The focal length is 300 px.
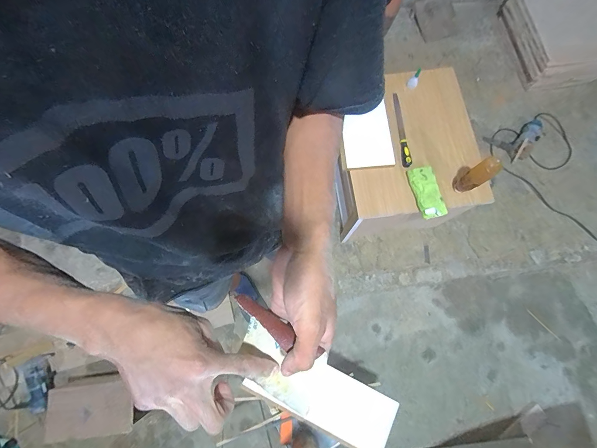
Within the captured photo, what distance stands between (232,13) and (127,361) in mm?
290

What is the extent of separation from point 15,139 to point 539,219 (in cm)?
184.3

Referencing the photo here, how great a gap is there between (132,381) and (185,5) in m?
0.297

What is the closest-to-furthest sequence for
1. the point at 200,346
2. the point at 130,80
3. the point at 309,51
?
1. the point at 130,80
2. the point at 309,51
3. the point at 200,346

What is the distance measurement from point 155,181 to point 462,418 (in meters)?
1.520

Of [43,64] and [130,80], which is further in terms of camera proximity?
[130,80]

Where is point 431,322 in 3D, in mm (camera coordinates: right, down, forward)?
(595, 443, 1334)

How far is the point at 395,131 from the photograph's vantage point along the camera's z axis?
1077 millimetres

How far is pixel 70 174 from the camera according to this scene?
0.212m

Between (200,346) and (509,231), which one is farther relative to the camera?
(509,231)

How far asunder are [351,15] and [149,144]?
0.608 ft

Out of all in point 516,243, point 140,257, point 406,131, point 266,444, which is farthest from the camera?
point 516,243

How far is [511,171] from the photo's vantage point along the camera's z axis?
1525 millimetres

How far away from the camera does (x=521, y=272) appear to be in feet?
4.582

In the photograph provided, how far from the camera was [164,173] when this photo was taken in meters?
0.263

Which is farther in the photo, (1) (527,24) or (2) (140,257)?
(1) (527,24)

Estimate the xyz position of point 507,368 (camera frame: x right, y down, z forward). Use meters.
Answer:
(0.908, 0.629, 1.296)

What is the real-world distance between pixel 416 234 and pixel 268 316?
1.269 metres

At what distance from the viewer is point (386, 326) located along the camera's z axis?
1344mm

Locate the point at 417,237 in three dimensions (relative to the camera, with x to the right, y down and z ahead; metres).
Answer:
(0.567, 0.066, 1.421)

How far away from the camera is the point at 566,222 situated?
4.701 feet

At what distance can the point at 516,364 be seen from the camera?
4.254ft

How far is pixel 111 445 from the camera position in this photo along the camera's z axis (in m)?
1.210
